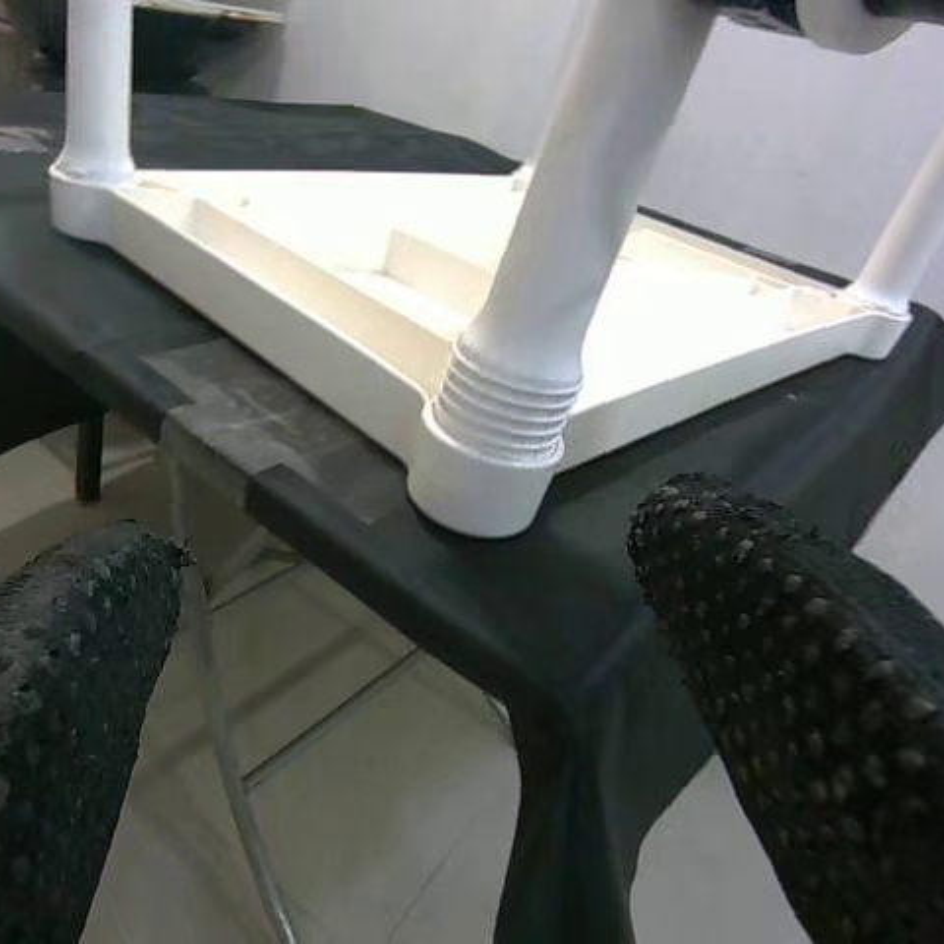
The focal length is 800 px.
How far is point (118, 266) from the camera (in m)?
0.455
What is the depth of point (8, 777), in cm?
6.0
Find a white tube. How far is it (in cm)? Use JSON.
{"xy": [901, 254], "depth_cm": 64.1}
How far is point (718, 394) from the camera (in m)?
0.441
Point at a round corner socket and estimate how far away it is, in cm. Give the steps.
Position in the image: (478, 496)
Endpoints: (411, 459), (544, 496)
Size in the image = √((544 − 411)² + (496 − 459)²) = 138 px
True size ≈ 5.1 cm
Distance = focal length × true size ÷ size in the image = 800 × 5.1 ÷ 138 = 29.6 cm
